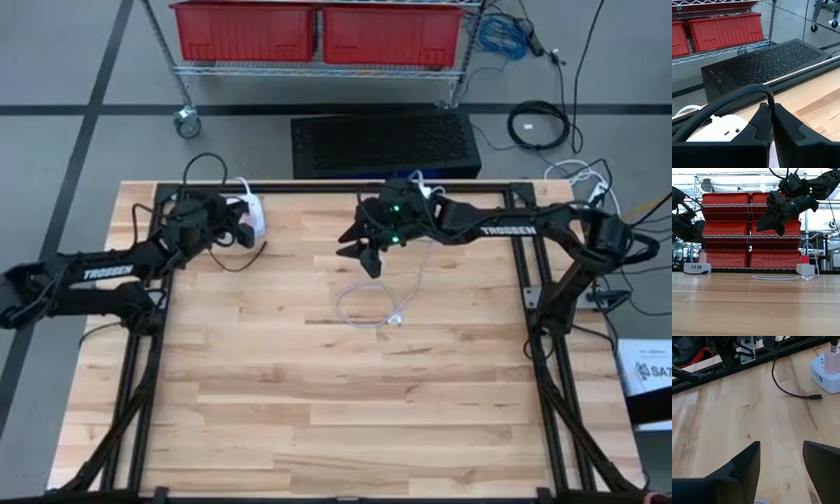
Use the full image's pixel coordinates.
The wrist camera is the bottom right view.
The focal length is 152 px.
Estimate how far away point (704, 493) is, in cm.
3.5
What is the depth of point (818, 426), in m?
0.294
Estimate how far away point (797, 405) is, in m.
0.343
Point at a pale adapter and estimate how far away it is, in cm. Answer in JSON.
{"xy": [836, 357], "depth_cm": 28.8}
